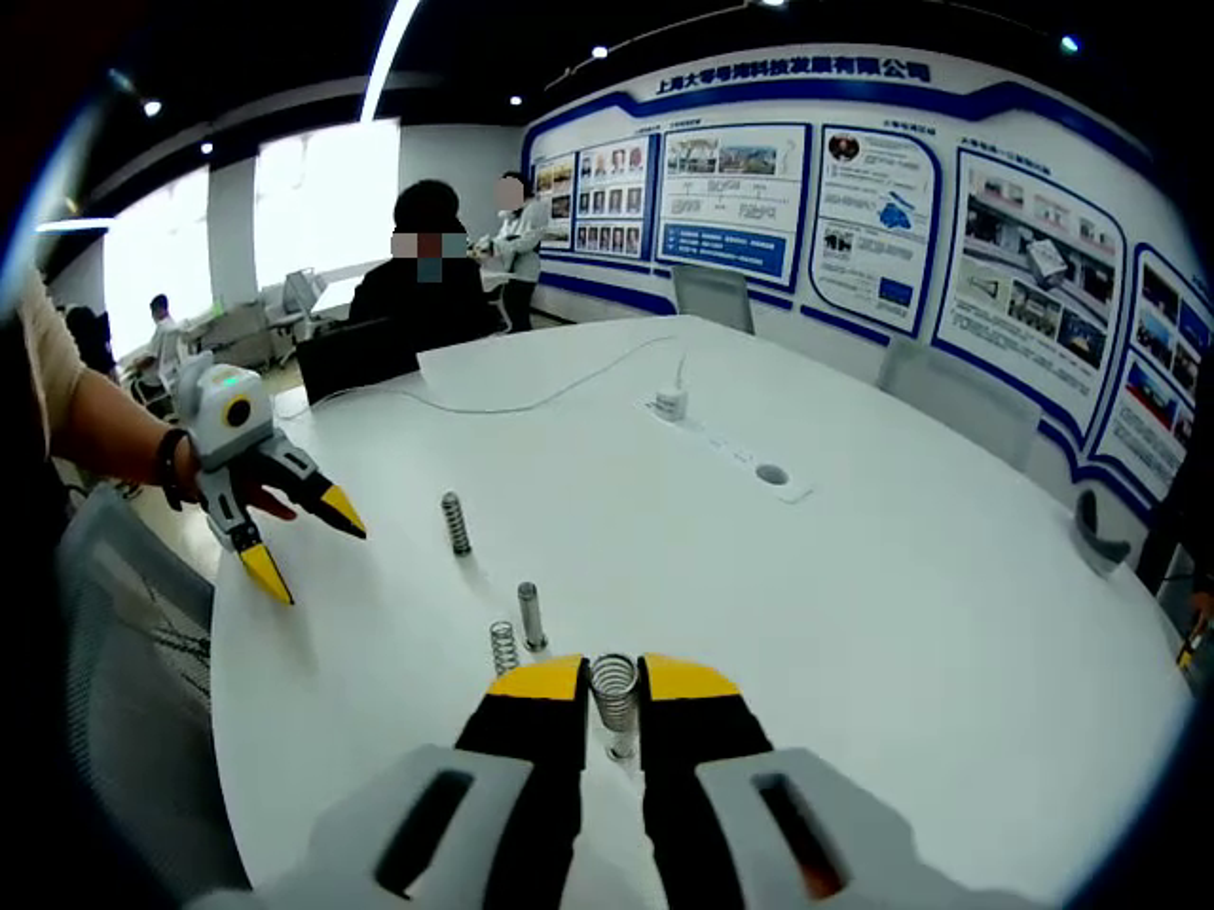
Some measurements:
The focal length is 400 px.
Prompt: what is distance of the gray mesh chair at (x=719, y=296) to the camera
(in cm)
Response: 157.6 centimetres

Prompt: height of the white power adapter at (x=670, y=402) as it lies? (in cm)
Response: 4.0 centimetres

